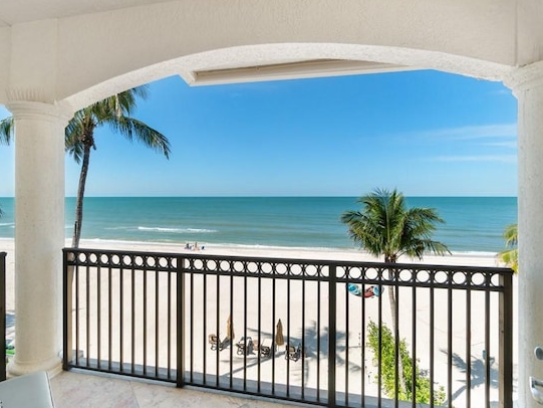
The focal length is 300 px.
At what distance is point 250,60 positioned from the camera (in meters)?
2.18

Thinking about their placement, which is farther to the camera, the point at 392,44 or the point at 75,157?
the point at 75,157

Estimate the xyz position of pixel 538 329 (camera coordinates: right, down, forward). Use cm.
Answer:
(134, 63, 162)

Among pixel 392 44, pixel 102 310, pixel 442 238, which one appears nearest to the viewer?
pixel 392 44

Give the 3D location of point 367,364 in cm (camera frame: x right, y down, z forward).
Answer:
(175, 294, 572)

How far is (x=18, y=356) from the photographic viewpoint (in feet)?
6.83

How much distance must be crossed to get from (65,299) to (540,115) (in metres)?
3.23

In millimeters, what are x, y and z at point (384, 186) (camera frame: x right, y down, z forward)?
(7649, -1197, 21179)

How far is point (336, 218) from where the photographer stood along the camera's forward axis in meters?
21.7

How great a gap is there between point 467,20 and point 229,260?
1.98 metres

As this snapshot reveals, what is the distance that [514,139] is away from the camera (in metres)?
19.2

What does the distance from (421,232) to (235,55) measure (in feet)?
20.0

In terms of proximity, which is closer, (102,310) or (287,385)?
(287,385)

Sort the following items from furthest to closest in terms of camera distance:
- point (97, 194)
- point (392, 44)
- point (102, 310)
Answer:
1. point (97, 194)
2. point (102, 310)
3. point (392, 44)

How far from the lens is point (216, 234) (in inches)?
763

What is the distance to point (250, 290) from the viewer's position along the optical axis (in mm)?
8335

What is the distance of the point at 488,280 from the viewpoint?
178cm

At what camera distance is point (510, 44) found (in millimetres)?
1725

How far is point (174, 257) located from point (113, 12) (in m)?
1.77

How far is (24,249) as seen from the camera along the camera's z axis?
2.06 metres

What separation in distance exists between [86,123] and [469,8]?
284 inches

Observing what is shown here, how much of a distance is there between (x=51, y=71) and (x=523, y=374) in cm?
348

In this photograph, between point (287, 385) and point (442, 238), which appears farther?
point (442, 238)
